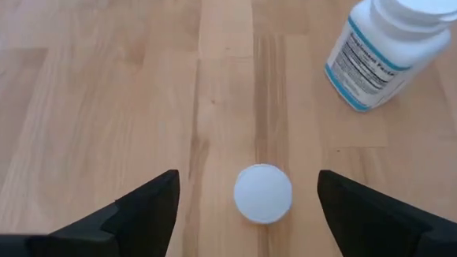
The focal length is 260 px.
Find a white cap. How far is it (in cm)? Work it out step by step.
Pixel: (263, 193)
Edge pixels: (263, 163), (263, 223)
Size in the image = 223 - 163 = 60 px
True size ~ 2.6 cm
Depth = focal length * true size / size in the image = 260 * 2.6 / 60 = 11.3 cm
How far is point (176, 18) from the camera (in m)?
0.23
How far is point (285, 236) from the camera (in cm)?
16.1
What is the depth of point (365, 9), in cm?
14.0
